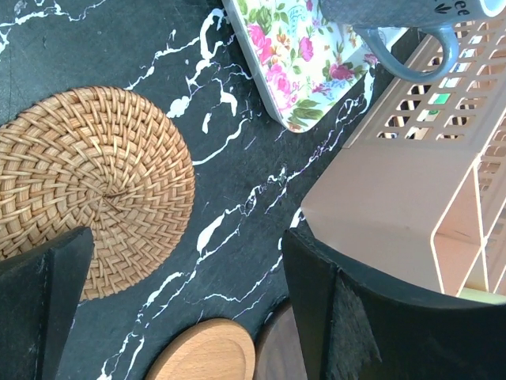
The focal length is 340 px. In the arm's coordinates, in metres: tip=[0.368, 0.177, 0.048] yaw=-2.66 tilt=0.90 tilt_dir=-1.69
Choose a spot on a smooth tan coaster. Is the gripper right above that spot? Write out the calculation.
Smooth tan coaster: at (207, 358)
Spot straight below the gripper: (156, 222)
Error right in the image: about 0.037 m
Error up in the image: about -0.095 m
Image right, in the arm's axes = (cos(yaw), sin(yaw)) = (cos(-2.66), sin(-2.66)) = (-0.886, -0.463)
Image up, in the arm's axes = (-sin(yaw), cos(yaw)) = (0.463, -0.886)
Move = error right * image right + error up * image up = 0.037 * (-0.886, -0.463) + (-0.095) * (0.463, -0.886) = (-0.077, 0.067) m
New position = tip + move = (0.368, 0.177) + (-0.077, 0.067) = (0.291, 0.244) m
Distance to move = sqrt((-0.077)^2 + 0.067^2) = 0.102 m
Lined up (within 0.02 m)? 0.102 >= 0.02, so no
